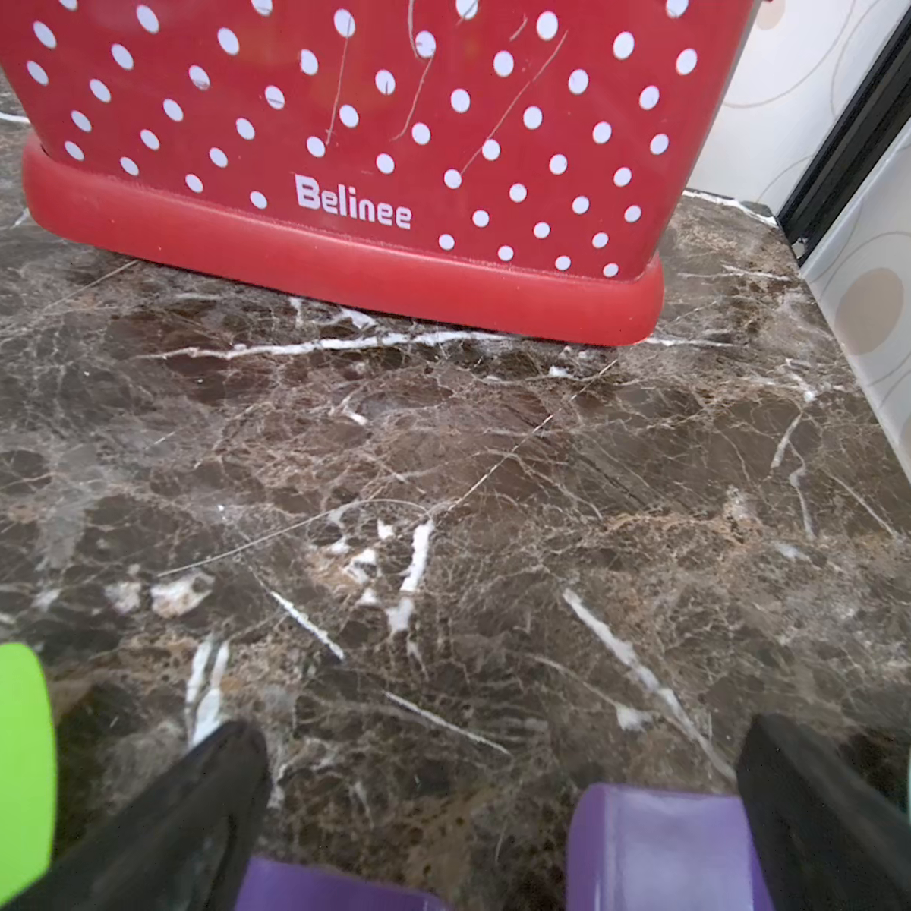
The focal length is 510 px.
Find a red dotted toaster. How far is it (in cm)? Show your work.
Position in the image: (433, 159)
Endpoints: (23, 172), (689, 172)
Size in the image = 689 - 23 = 666 px
Physical size ≈ 25.6 cm
Distance from the camera = focal length * physical size / size in the image = 510 * 25.6 / 666 = 19.6 cm
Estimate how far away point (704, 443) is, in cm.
23.5
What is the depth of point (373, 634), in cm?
16.2
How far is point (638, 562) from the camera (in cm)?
19.4
